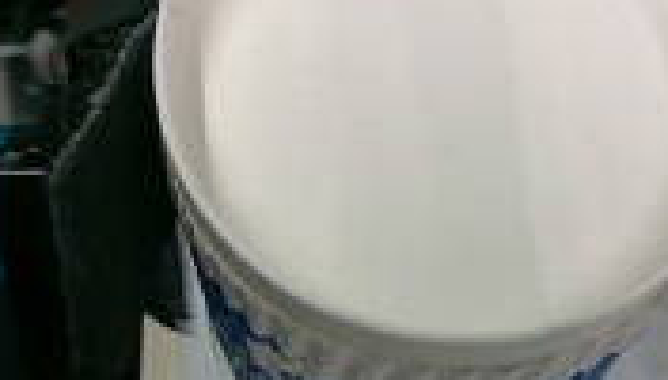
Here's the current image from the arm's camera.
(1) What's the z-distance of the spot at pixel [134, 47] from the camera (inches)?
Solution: About 3.7 in.
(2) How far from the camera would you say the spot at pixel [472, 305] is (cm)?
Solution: About 7.8 cm.
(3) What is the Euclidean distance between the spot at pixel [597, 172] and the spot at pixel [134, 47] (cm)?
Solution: About 5.3 cm.
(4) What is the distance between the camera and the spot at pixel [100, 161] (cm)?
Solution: About 8.5 cm.
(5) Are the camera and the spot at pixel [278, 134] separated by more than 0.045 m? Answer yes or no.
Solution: Yes.
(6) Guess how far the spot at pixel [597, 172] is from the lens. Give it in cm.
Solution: About 8.3 cm.
